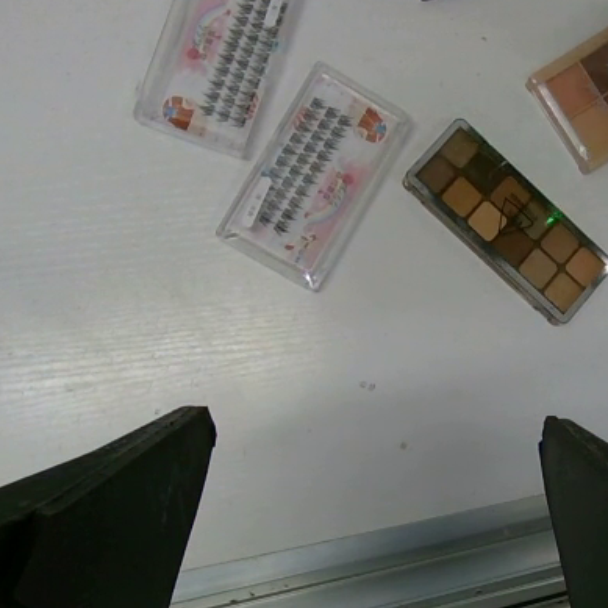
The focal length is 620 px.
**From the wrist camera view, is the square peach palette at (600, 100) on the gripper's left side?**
No

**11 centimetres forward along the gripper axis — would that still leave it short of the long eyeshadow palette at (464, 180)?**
Yes

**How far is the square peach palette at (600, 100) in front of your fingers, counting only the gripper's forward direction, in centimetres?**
Roughly 28.4 centimetres

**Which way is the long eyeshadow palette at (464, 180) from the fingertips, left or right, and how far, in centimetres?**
Right by 4.4 centimetres

